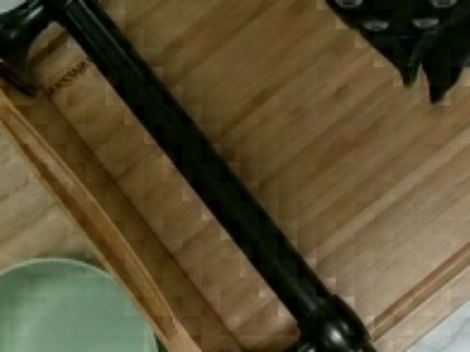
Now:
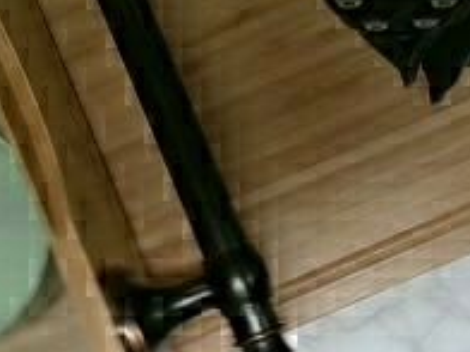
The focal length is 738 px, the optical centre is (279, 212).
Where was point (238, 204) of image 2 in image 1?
[309, 262]
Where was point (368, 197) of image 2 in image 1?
[421, 225]
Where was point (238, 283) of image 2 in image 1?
[335, 334]
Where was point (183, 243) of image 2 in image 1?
[264, 314]
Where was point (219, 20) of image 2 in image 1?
[242, 106]
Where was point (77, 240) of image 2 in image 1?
[187, 335]
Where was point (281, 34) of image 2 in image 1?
[301, 103]
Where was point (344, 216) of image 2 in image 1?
[405, 248]
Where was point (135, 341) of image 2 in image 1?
out of view
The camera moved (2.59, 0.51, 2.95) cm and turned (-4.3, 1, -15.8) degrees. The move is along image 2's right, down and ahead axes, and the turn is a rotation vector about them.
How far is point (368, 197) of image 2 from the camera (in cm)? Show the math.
Same point in image 1: (421, 225)
Lens distortion: small
Corrected for the turn = (421, 225) rotated by (4.3, -1, 15.8) degrees = (406, 207)
Parallax in x = 406 - 368 = 38 px
Pixels from centre = 406 - 279 = 127 px
Depth = (focal length * move right - pixels from centre * move ahead) / parallax = (738 * 2.59 - 127 * 2.95) / 38 = (1911.42 - 374.65) / 38 = 1536.77 / 38 = 40.4 cm
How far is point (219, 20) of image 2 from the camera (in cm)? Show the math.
Same point in image 1: (242, 106)
Lens distortion: small
Corrected for the turn = (242, 106) rotated by (4.3, -1, 15.8) degrees = (267, 41)
Parallax in x = 267 - 219 = 48 px
Pixels from centre = 267 - 279 = -12 px
Depth = (focal length * move right - pixels from centre * move ahead) / parallax = (738 * 2.59 - (-12) * 2.95) / 48 = (1911.42 - (-35.4)) / 48 = 1946.82 / 48 = 40.6 cm
